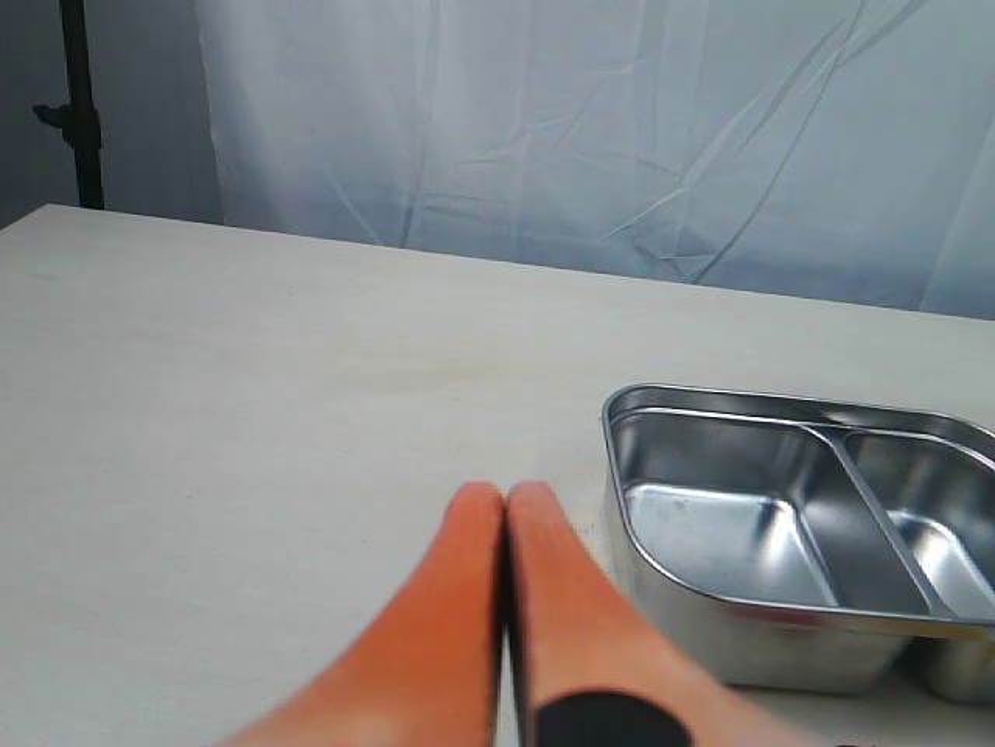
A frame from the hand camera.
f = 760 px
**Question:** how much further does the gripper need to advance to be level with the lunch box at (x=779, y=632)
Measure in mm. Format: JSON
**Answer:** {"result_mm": 138}

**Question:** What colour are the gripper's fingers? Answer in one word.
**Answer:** Orange

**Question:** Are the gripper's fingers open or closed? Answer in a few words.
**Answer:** Closed, or very nearly so

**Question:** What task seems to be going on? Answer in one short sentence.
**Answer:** The gripper is held over a table beside a divided metal container, but the exact task isn't clear.

